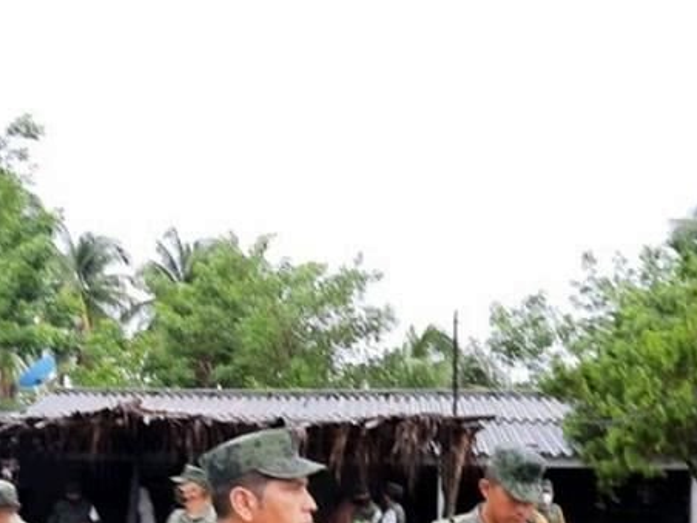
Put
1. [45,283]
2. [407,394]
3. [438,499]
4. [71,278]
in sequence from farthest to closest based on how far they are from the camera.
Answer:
[71,278]
[45,283]
[407,394]
[438,499]

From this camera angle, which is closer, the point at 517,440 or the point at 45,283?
the point at 517,440

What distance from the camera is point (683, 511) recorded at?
817 inches

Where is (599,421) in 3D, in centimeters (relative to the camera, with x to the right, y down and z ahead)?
(341, 220, 1909)

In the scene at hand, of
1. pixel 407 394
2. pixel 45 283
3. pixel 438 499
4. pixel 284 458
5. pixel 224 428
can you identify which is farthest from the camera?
pixel 45 283

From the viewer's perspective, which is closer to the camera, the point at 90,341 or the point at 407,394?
the point at 407,394

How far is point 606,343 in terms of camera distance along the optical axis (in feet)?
67.5

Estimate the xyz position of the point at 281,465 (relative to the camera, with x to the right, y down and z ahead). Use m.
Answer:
(-0.15, 0.46, 3.08)

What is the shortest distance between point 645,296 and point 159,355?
422 inches

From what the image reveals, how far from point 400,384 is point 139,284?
9820 mm

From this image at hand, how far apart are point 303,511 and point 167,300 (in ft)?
93.6

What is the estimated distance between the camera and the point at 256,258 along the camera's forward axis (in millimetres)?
31451

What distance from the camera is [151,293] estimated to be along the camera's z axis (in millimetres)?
35452

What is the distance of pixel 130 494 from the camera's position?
55.3ft

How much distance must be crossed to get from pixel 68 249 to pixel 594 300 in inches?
543

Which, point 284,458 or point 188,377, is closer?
point 284,458

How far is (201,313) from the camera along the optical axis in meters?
30.5

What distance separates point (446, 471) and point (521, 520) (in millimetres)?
11374

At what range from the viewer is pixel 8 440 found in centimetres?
1706

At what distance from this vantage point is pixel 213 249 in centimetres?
3161

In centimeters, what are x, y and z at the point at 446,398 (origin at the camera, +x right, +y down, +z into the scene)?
(166, 235, 2367)

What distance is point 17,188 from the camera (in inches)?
1164

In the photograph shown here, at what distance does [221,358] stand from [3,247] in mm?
5443
